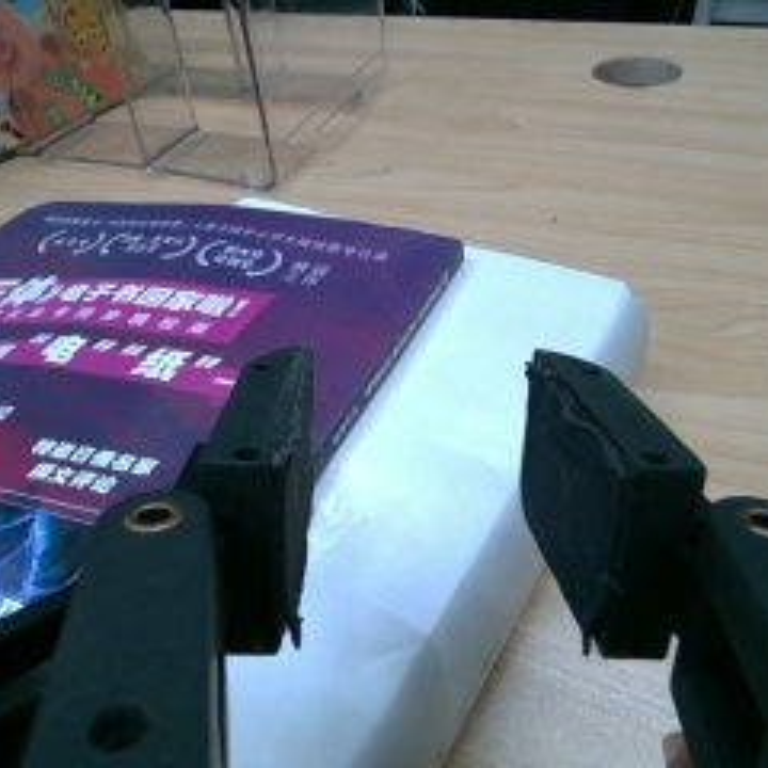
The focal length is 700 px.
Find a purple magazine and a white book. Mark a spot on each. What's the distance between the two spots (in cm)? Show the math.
Purple magazine: pixel (8, 398), depth ≈ 17.8 cm
White book: pixel (520, 321), depth ≈ 18.8 cm
Offset in the image plane ≈ 13.5 cm
Depth offset = 18.8 − 17.8 = 1.0 cm
Distance = √(offset in the image plane² + depth offset²) = √(13.5² + 1.0²) = 13.5 cm
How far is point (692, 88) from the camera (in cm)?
38.1
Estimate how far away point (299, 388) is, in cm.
9.4
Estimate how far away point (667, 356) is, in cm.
22.8
